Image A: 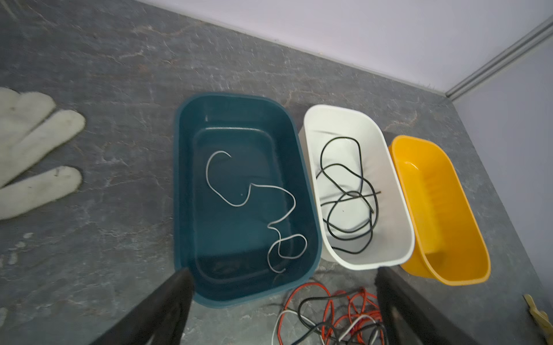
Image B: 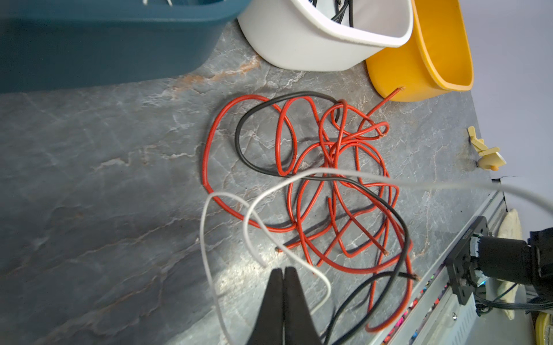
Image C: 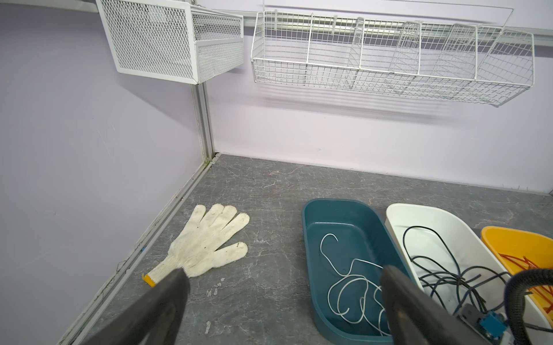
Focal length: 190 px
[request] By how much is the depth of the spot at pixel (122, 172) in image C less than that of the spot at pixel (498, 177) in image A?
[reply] 16.7 centimetres.
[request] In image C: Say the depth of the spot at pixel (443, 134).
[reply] 60.8 centimetres.
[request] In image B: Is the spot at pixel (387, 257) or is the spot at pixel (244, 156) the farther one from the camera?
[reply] The spot at pixel (387, 257).
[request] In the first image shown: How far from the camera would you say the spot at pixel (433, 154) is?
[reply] 41.6 centimetres.
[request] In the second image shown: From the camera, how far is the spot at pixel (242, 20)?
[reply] 14.4 centimetres.
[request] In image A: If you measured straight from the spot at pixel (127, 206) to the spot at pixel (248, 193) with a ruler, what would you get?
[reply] 15.4 centimetres.
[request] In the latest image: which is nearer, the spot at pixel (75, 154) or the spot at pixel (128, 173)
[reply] The spot at pixel (75, 154).
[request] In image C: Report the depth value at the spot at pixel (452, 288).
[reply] 36.0 centimetres.
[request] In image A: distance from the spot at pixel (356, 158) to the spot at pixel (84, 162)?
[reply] 43.3 centimetres.
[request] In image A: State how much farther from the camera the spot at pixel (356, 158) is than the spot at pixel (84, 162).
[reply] 15.3 centimetres.
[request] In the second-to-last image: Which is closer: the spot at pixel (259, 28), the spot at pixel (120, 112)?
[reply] The spot at pixel (120, 112).
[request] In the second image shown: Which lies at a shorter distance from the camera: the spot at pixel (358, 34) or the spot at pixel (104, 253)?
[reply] The spot at pixel (104, 253).
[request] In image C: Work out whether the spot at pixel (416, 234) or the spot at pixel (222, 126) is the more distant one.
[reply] The spot at pixel (222, 126).
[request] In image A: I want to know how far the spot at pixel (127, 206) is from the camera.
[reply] 24.3 centimetres.
